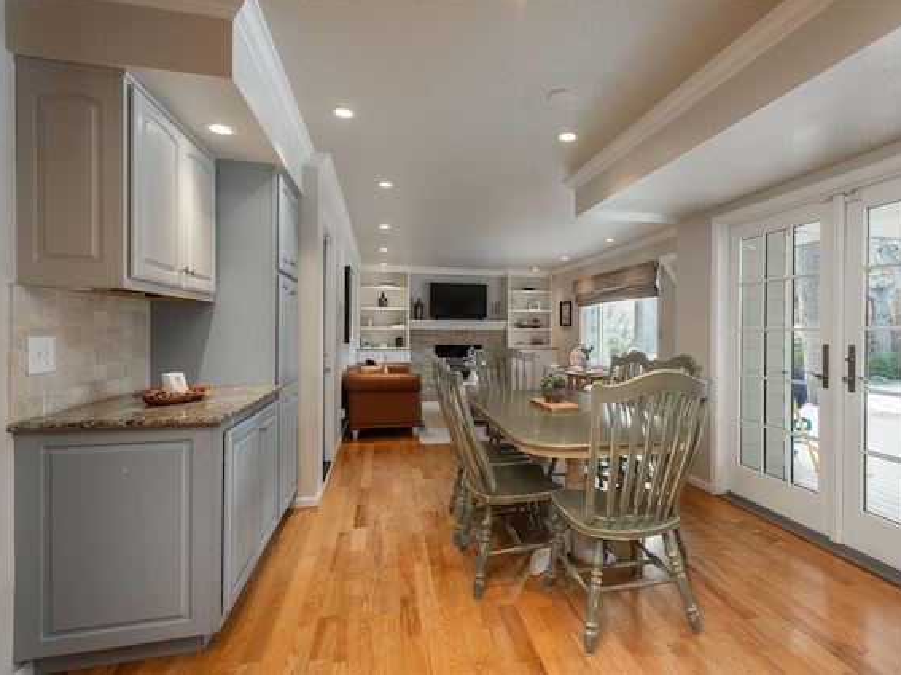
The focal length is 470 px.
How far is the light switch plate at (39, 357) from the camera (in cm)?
168.9
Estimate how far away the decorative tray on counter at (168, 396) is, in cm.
196.9
